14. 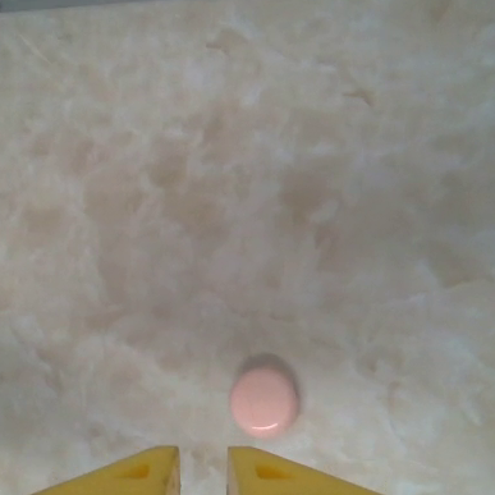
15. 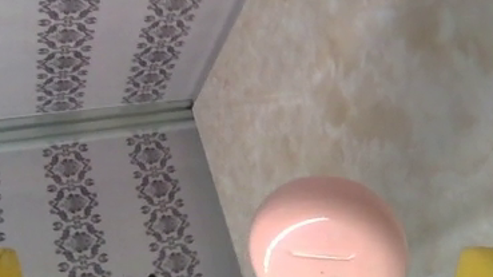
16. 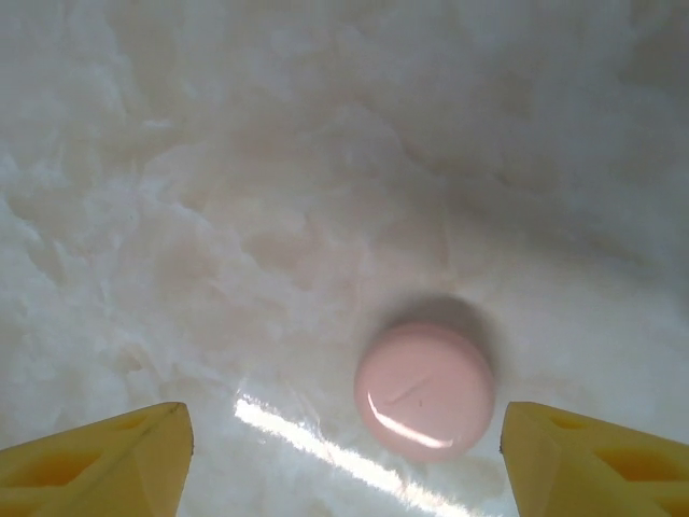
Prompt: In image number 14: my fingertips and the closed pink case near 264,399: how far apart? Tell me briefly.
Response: About 10.6 inches from the closed pink case near 264,399.

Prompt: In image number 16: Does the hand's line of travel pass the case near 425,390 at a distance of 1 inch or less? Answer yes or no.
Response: No

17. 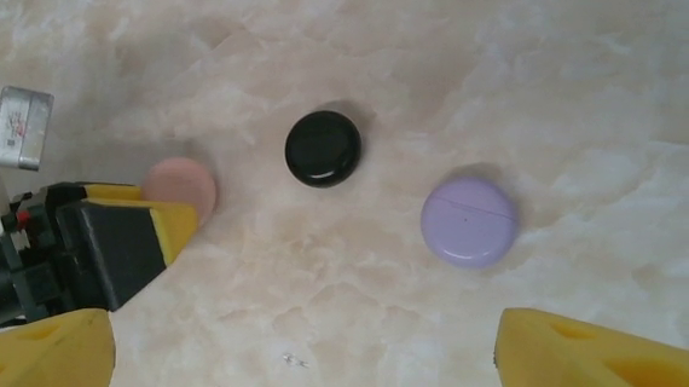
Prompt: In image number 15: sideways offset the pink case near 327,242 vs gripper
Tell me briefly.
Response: 1.0 inches to the right, approximately.

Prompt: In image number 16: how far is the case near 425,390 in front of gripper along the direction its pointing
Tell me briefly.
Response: 1.7 inches forward.

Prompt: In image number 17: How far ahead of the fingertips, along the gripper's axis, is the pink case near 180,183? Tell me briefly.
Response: About 8.2 inches, forward only.

